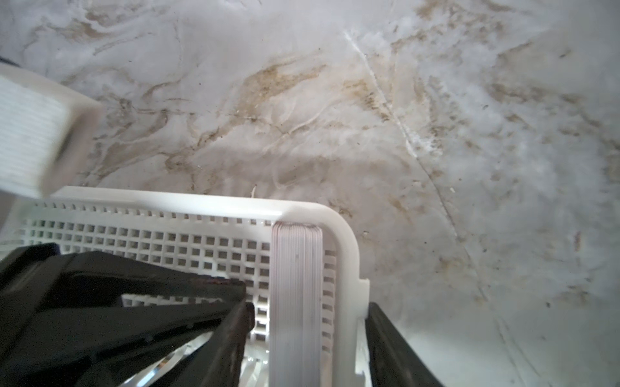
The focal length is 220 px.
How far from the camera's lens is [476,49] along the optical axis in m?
0.125

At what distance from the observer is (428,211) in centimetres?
12.4

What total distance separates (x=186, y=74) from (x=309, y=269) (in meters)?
0.157

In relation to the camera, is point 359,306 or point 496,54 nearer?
point 359,306

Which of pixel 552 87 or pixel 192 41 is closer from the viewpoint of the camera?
pixel 552 87

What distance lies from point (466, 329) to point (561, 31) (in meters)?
0.160

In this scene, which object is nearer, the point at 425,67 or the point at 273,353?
the point at 273,353

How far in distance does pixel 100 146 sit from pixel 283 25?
0.161 metres

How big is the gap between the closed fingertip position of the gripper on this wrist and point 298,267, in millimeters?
25

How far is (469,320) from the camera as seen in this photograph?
0.117 meters

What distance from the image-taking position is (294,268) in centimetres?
8.5

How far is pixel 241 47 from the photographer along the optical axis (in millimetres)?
151

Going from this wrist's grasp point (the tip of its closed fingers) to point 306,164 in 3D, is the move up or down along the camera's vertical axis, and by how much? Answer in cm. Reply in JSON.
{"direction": "up", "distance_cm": 6.7}

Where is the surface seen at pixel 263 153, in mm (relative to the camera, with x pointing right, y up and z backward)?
(-27, 24, -143)

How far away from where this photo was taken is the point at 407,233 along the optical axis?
125 millimetres

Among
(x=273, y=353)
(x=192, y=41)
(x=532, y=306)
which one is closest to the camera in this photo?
(x=273, y=353)

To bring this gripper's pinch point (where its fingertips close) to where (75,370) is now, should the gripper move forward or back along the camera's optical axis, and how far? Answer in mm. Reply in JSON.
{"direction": "back", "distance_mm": 27}

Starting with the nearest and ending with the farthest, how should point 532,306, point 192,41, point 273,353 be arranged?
point 273,353
point 532,306
point 192,41

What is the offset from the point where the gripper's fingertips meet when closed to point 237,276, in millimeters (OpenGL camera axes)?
(-38, 5, -32)

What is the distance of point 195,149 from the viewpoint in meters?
0.153

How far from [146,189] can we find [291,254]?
133 millimetres

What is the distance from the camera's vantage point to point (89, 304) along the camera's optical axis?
0.316 ft

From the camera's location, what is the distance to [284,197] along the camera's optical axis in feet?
0.457

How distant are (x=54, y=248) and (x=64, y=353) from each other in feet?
0.247

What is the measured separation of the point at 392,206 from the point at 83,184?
0.226 m

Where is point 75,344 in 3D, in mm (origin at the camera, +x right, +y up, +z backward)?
(-72, -45, -67)

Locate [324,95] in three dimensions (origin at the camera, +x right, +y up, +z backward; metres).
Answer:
(0.012, 0.058, -0.139)
